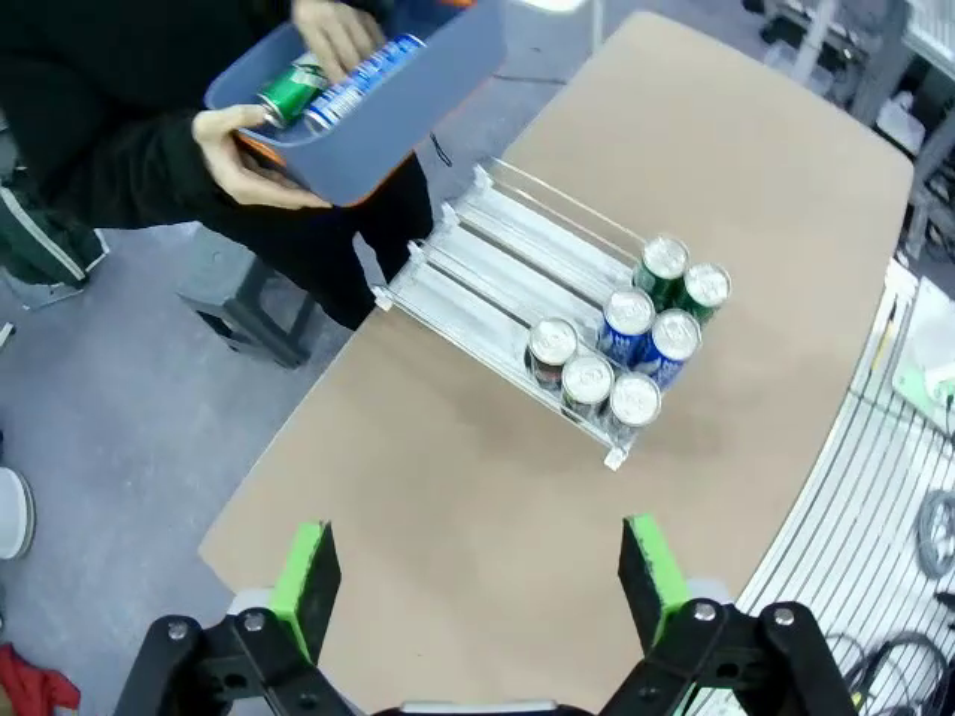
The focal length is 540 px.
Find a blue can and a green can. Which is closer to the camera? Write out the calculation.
Blue can: at (628, 312), depth ≈ 52.6 cm
Green can: at (290, 93), depth ≈ 43.3 cm
Compare the depths: 43.3 < 52.6
Answer: green can
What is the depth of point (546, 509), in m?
0.616
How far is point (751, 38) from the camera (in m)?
1.924
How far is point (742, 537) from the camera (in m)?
0.576
